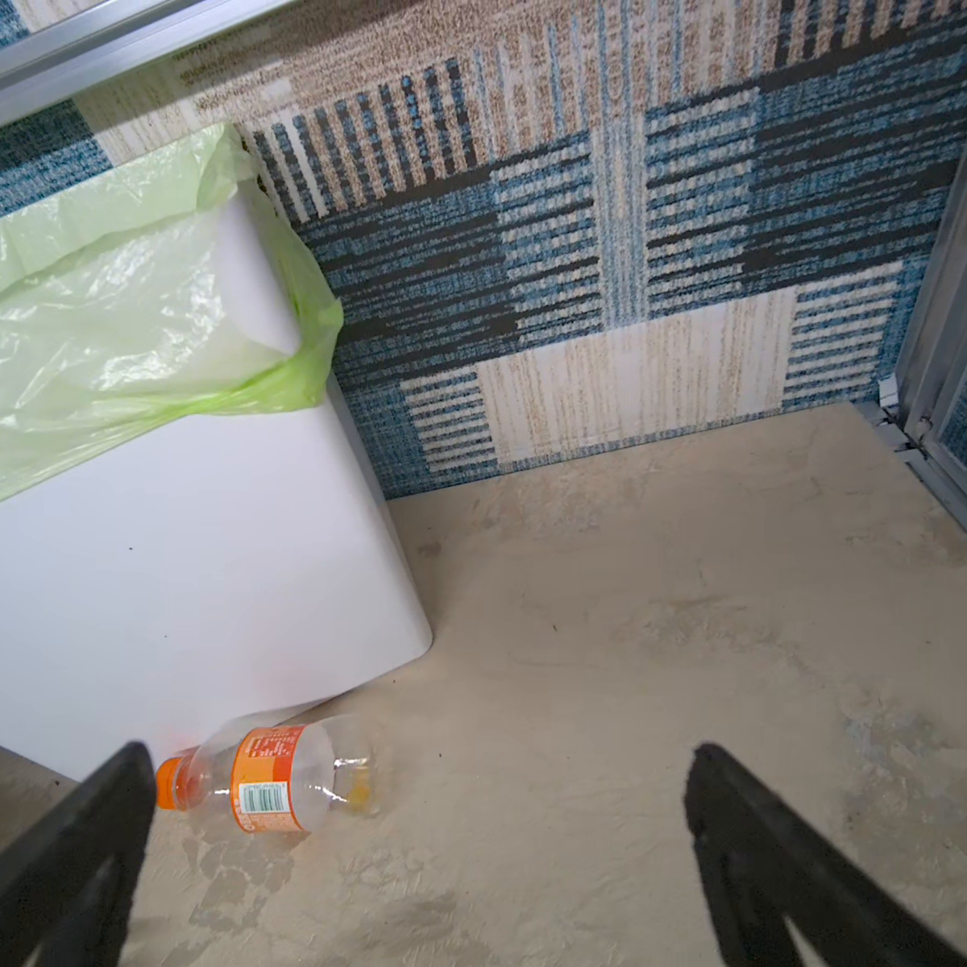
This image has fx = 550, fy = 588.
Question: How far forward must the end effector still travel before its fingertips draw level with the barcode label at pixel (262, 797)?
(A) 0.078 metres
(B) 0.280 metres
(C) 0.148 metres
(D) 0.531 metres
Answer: C

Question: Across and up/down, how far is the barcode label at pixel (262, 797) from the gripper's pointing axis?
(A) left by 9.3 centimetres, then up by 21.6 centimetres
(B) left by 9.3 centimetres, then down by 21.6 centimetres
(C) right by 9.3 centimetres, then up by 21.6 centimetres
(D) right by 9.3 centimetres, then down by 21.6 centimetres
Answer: B

